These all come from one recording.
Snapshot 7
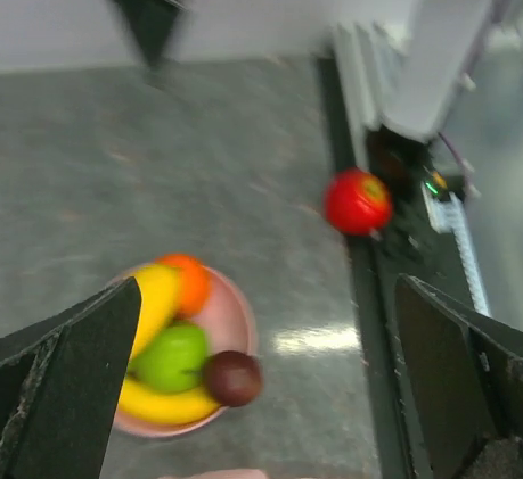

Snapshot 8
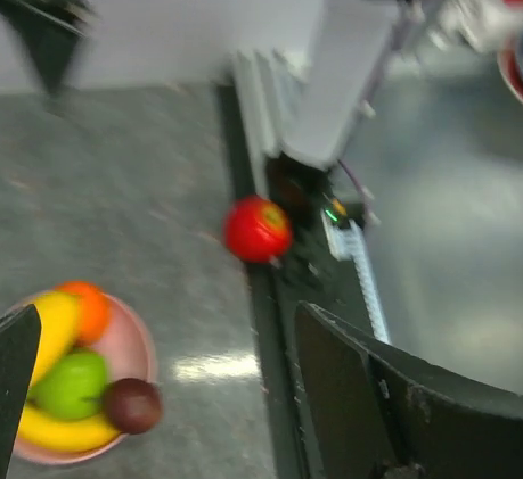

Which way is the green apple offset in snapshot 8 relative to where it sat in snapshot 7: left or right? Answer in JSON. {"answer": "left"}
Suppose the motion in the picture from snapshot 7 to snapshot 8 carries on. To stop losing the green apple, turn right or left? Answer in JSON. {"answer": "left"}
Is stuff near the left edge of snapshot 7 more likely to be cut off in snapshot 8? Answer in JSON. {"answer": "yes"}
